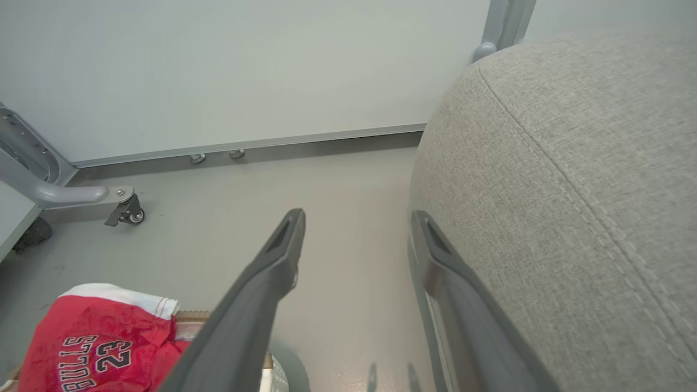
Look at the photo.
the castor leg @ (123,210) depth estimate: 538 millimetres.
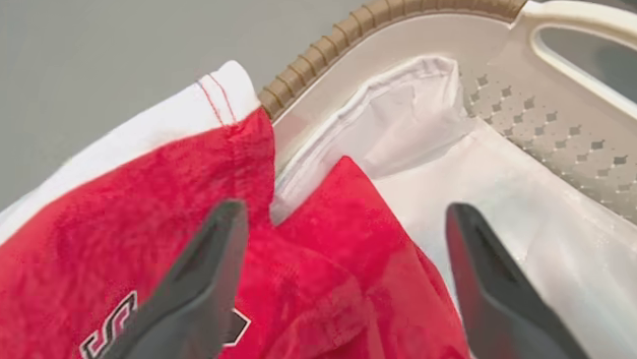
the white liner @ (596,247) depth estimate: 253 millimetres.
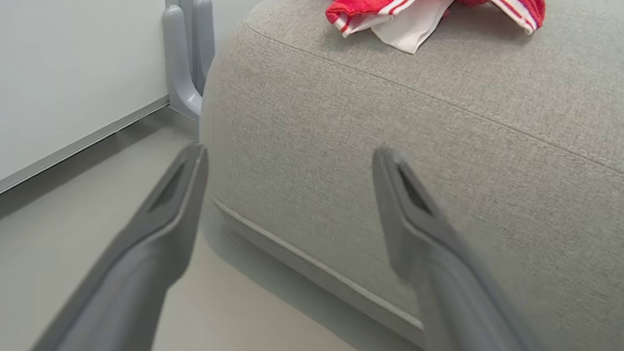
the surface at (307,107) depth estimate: 362 millimetres.
